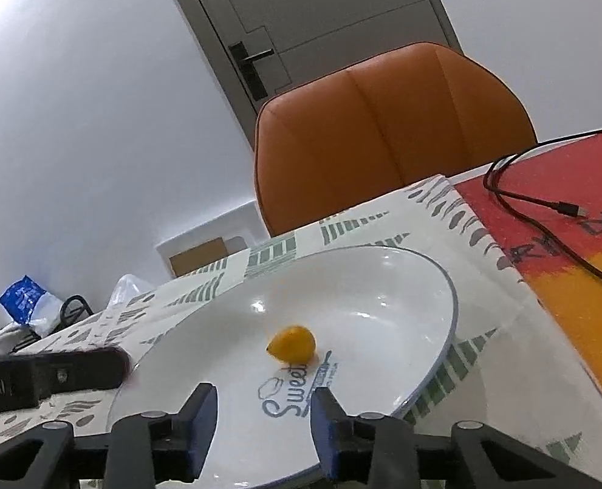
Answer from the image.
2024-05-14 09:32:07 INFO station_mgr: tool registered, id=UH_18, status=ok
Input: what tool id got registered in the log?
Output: UH_18
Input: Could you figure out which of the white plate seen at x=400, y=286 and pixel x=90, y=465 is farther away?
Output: The white plate seen at x=400, y=286
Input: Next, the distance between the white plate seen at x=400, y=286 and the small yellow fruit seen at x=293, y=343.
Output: Around 71 millimetres
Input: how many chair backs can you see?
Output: one
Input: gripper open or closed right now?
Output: open
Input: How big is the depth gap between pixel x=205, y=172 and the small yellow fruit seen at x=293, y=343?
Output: Around 1466 millimetres
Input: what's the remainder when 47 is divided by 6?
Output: The remainder is 5, since 6 times 7 is 42.
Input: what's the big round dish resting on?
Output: a patterned tablecloth
